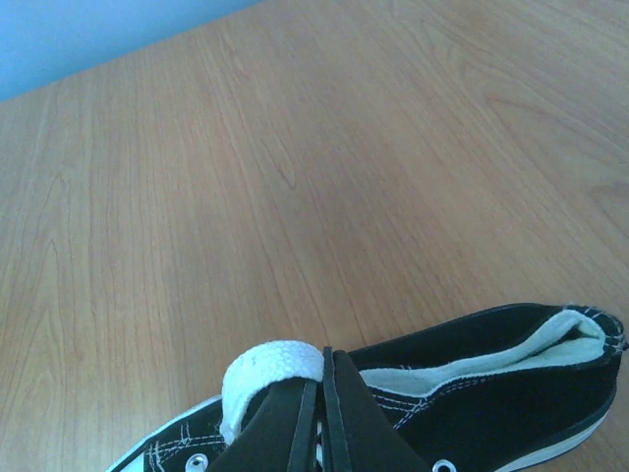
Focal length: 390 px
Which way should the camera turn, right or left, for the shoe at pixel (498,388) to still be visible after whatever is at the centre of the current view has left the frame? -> right
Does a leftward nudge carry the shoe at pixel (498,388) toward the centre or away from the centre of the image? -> toward the centre
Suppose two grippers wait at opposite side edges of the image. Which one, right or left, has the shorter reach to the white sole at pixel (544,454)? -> right
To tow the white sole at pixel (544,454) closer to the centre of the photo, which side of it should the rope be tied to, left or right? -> left
